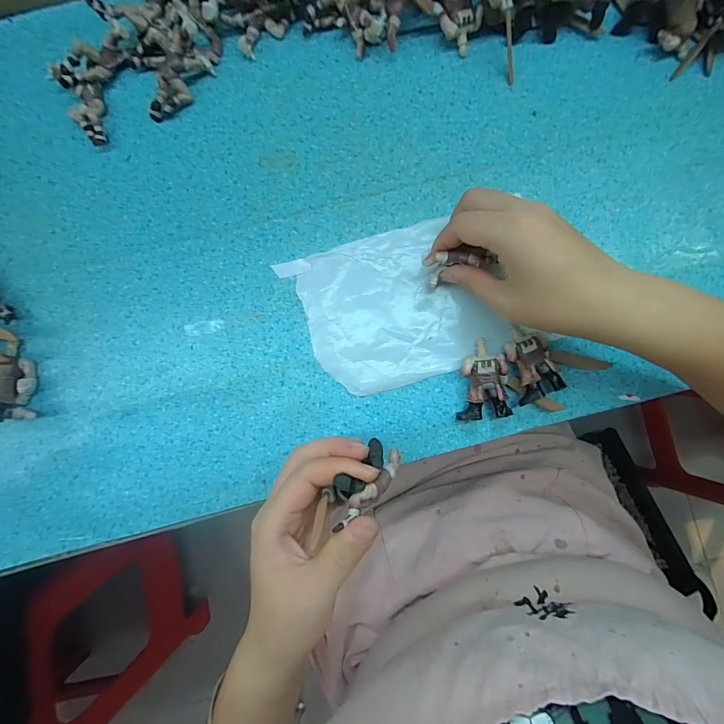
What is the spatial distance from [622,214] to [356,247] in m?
0.213

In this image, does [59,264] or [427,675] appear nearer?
[427,675]

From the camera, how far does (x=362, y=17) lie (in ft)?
0.853

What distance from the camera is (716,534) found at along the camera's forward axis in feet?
3.010

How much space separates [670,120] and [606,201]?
8.3cm

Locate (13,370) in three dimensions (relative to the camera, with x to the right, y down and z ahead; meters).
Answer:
(-0.254, 0.005, 0.282)

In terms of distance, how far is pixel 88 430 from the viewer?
294 millimetres

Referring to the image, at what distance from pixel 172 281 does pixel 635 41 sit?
1.362ft

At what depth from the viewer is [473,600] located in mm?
277

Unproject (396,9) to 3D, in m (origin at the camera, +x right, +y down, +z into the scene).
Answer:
(0.026, -0.260, 0.254)

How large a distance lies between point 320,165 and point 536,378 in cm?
23.2

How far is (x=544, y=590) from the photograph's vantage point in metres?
0.263

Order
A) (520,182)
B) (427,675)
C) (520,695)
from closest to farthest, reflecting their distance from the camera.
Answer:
(520,695) < (427,675) < (520,182)

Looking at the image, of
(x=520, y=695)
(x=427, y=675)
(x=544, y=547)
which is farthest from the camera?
(x=544, y=547)

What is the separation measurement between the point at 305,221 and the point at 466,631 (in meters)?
0.304

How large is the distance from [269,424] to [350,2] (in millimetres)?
321

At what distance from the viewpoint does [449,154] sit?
0.280 m

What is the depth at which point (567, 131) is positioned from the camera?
27.3 cm

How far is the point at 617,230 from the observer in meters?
0.271

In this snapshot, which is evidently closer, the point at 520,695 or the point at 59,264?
the point at 520,695

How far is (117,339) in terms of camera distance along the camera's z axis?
29.3cm

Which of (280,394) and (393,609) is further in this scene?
(393,609)

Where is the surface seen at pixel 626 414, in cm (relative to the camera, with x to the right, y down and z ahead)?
(72.7, 14.1, 96.1)
